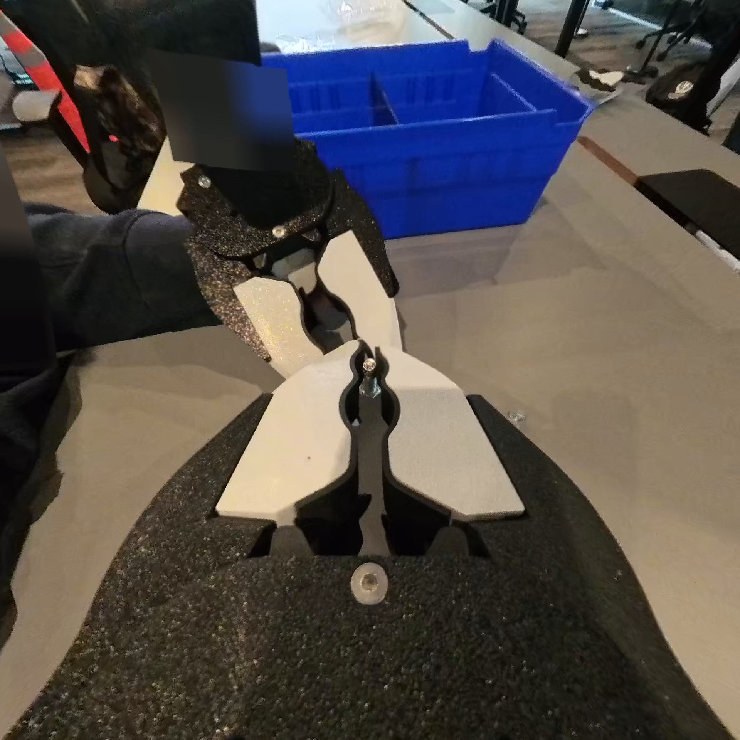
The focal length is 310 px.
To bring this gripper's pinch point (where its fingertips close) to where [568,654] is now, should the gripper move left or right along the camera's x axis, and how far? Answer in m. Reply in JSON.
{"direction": "right", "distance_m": 0.026}

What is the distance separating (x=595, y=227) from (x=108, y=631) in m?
0.436

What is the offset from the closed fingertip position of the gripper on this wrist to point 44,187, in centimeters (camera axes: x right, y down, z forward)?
(-190.6, -106.0, 167.7)

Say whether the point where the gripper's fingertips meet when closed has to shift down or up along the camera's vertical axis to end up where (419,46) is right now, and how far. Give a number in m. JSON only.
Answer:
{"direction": "up", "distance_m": 0.349}

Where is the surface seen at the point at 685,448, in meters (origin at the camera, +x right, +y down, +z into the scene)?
(0.202, 0.050, 0.199)

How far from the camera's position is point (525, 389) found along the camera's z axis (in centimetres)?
22.4

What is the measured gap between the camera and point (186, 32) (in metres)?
0.082

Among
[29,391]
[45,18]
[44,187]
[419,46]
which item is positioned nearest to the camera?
[29,391]

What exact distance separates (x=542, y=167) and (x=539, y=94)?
3.37 inches

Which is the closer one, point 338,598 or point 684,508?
point 338,598

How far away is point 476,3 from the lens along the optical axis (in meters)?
3.480

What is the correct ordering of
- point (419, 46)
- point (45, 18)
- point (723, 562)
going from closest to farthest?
point (723, 562) → point (419, 46) → point (45, 18)

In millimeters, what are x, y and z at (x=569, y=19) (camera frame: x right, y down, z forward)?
(1400, -2461, 2179)

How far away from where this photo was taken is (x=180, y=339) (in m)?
0.255

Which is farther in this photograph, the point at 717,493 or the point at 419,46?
the point at 419,46

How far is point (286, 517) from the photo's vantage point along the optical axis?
62 mm

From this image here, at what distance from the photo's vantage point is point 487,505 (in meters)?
0.064

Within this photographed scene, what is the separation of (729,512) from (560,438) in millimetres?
93

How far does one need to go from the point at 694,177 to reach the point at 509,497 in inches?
21.37

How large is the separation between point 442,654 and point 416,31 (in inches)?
45.48

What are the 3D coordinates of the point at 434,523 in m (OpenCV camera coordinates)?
(0.014, 0.033, 0.066)

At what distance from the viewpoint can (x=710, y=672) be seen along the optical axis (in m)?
0.142

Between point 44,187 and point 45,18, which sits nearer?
point 45,18

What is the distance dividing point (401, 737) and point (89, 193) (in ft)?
4.277

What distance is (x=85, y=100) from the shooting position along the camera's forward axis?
0.765 metres

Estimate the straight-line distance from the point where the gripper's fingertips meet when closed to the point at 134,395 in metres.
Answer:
0.194

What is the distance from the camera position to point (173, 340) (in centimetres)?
25.5
